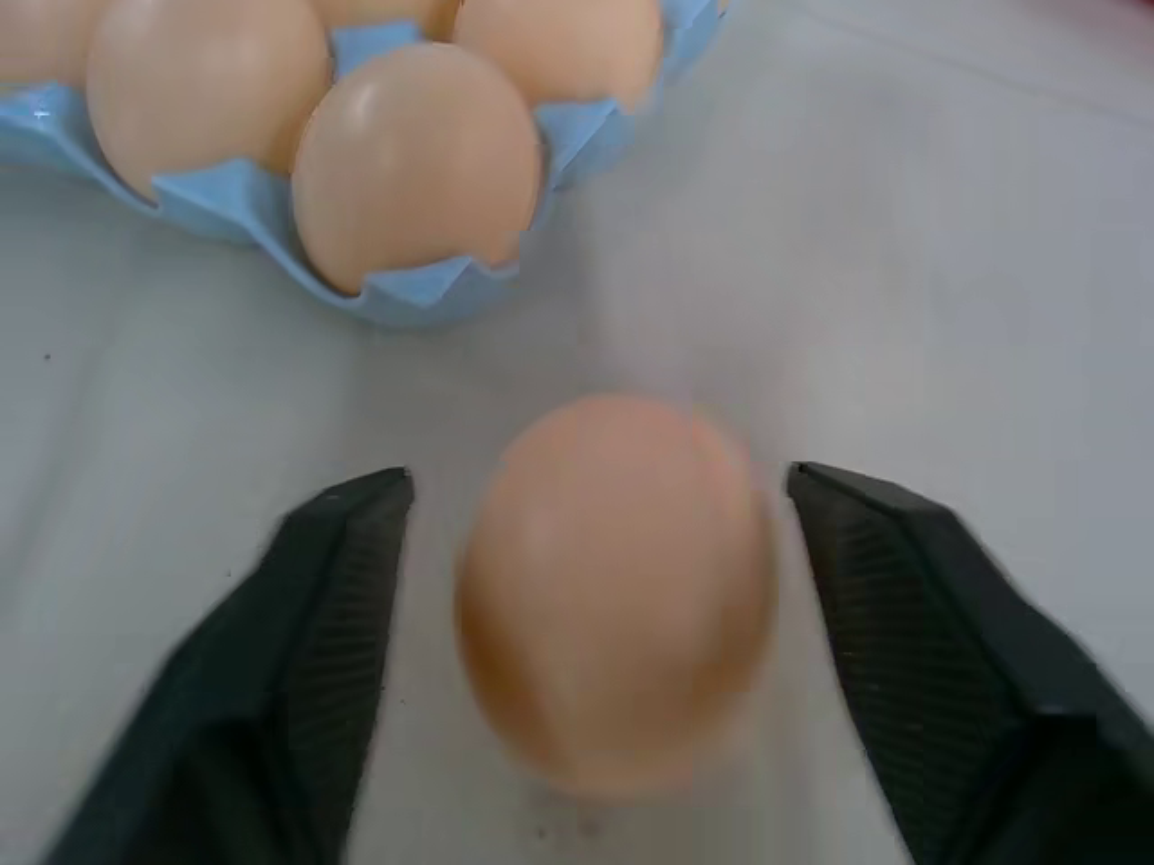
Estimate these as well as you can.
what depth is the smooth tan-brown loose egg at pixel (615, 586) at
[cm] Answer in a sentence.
From where the picture was taken, the smooth tan-brown loose egg at pixel (615, 586) is about 7.9 cm away.
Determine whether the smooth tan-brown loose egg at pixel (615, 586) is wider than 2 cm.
Yes
